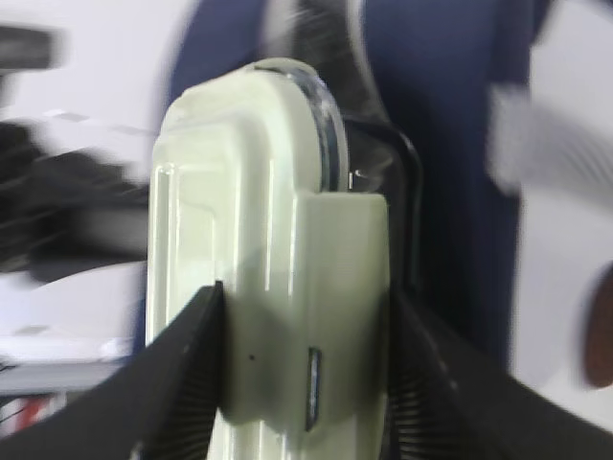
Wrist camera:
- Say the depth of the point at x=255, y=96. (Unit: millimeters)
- ~115 mm.
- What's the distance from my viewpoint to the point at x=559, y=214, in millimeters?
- ~268 mm.
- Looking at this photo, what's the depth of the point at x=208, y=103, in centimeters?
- ~13.5 cm.
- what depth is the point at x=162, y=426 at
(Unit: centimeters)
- ~6.3 cm.
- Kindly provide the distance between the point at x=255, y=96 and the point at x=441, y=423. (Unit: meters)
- ~0.081 m.
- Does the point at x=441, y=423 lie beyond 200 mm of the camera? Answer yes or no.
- No.
